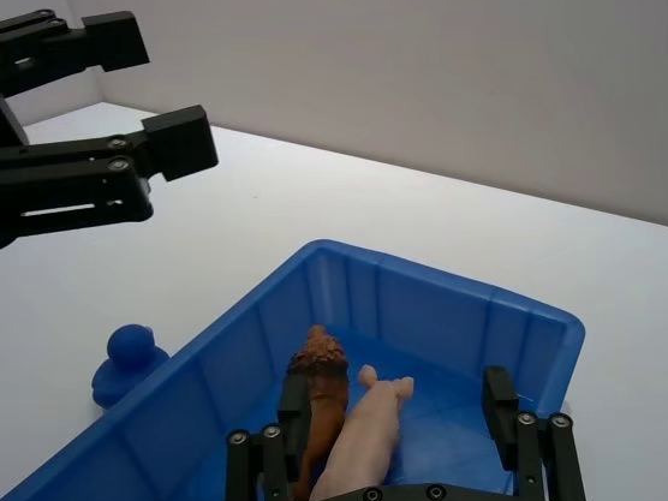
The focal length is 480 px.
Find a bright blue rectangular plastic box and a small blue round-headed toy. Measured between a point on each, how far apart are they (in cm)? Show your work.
Bright blue rectangular plastic box: at (447, 281), depth ≈ 27.6 cm
Small blue round-headed toy: at (126, 359), depth ≈ 29.1 cm
Difference in the image plane ≈ 20.2 cm
Depth difference = 29.1 - 27.6 = 1.5 cm
Distance = √(difference in the image plane² + depth difference²) = √(20.2² + 1.5²) = 20.3 cm
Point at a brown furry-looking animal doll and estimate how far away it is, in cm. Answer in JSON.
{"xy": [321, 385], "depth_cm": 23.4}
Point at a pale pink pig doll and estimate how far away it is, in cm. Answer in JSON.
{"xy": [375, 425], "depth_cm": 22.6}
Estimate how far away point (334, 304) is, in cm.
33.1
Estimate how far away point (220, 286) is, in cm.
39.5
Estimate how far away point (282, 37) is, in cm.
54.7
